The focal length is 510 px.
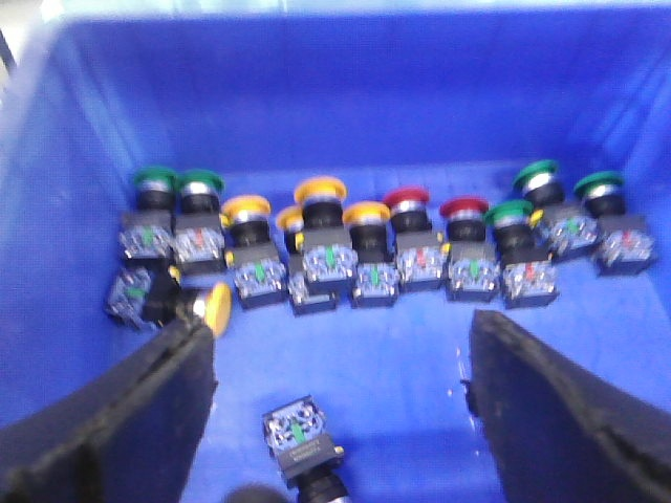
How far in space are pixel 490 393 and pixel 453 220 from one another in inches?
11.83

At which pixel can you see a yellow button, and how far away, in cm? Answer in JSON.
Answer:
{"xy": [214, 308], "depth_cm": 34.2}

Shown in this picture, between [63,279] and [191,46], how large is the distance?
0.529 feet

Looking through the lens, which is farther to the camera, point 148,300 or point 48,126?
point 148,300

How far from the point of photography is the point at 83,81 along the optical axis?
32.7 centimetres

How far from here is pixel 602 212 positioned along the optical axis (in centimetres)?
40.1

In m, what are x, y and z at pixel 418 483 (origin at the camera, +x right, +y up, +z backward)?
(0.051, -0.159, -0.322)

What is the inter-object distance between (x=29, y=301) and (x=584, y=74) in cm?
38.4

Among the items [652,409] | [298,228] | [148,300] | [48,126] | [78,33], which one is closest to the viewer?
[652,409]

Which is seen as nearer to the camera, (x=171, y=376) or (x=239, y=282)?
(x=171, y=376)

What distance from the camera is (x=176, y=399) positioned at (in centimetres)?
9.2

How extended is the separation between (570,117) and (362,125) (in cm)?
16.9

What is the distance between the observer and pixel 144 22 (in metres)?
0.313

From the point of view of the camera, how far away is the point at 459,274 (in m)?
0.372

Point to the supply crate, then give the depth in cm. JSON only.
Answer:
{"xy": [63, 136], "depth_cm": 30.2}

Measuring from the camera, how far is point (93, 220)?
1.105 feet

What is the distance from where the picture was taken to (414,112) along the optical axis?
1.297ft

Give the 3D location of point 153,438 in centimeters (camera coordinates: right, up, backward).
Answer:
(-2.9, -3.4, -8.4)

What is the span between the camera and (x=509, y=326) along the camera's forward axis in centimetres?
10.0
